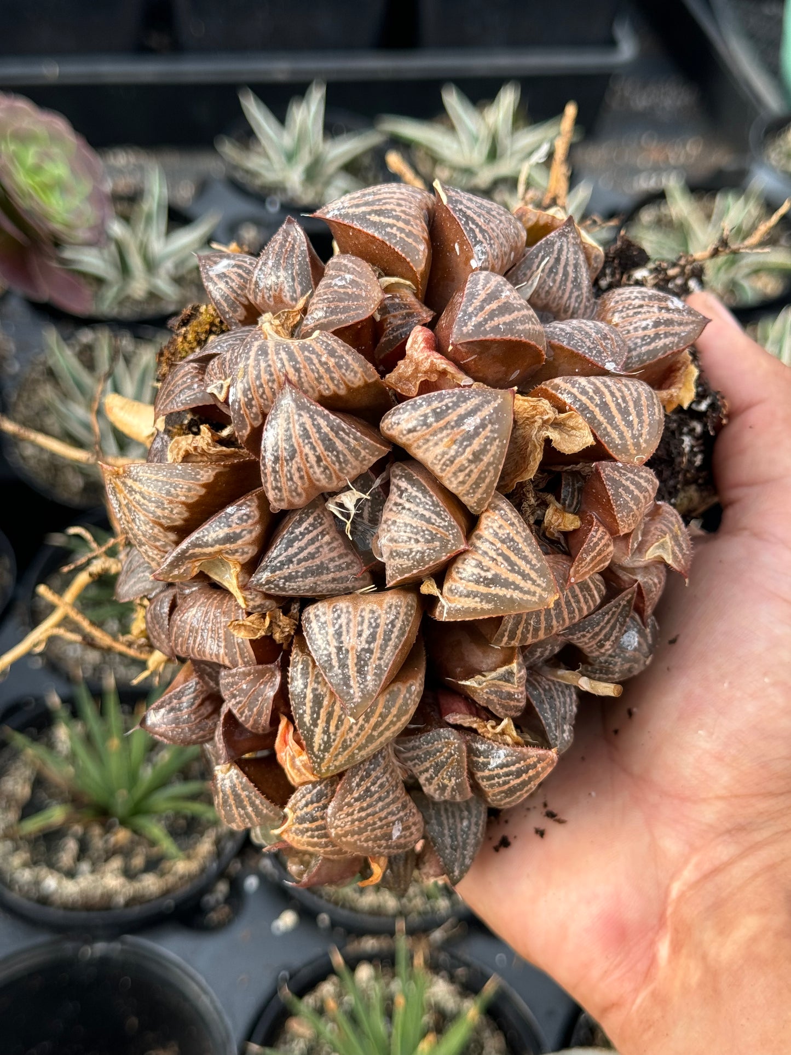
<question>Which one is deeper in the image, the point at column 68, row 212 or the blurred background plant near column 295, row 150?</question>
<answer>The blurred background plant near column 295, row 150.</answer>
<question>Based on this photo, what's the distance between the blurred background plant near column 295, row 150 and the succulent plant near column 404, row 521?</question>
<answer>362 mm.</answer>
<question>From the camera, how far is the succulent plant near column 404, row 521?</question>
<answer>253 mm.</answer>
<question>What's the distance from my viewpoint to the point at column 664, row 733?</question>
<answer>317 mm.</answer>
